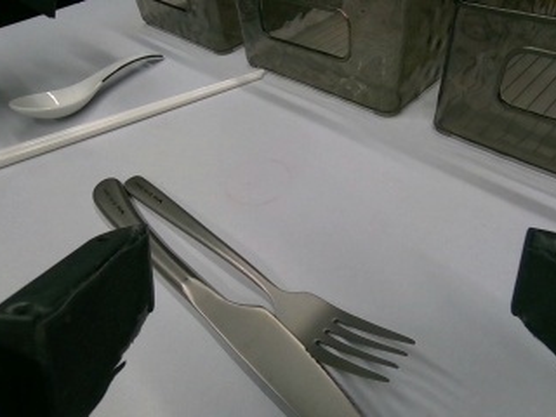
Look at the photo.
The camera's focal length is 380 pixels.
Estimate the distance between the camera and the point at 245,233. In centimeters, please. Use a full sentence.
From the viewpoint of this photo, the point at 245,233 is 19.7 centimetres away.
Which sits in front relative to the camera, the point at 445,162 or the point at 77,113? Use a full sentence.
Between the point at 445,162 and the point at 77,113, the lens is nearest to the point at 445,162.
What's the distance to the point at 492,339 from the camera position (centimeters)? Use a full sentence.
The z-distance from the camera to the point at 492,339 is 14.2 centimetres.
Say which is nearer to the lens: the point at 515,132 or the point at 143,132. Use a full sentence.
Comparing the point at 515,132 with the point at 143,132, the nearer to the camera is the point at 515,132.
